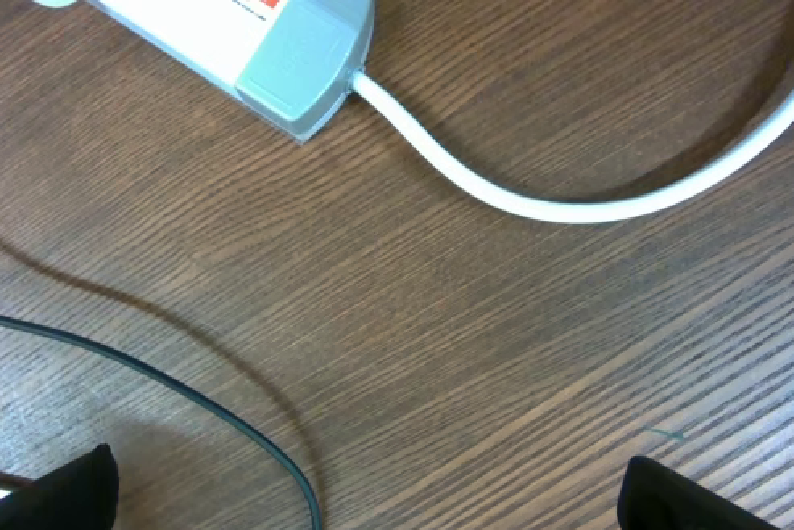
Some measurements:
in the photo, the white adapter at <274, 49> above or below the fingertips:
Above.
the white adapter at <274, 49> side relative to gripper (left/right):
Left.
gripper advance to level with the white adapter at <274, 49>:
14 cm.
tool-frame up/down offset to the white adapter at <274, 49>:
7 cm up.
